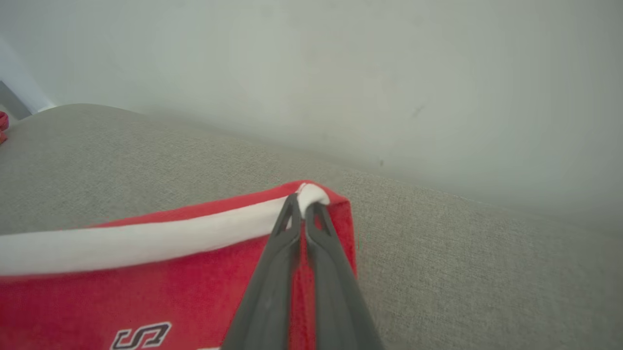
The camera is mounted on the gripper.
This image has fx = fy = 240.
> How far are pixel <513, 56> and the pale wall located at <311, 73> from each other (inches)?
My estimate is 8.4 inches.
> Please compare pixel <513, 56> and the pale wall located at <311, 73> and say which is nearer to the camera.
The closer one is pixel <513, 56>.
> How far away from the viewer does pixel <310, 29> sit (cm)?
Somewhere near 27.6 centimeters.
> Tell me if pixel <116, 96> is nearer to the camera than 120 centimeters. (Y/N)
Y
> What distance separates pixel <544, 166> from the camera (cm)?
Depth: 26.2 centimeters.
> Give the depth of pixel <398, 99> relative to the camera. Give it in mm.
Approximately 286 millimeters.
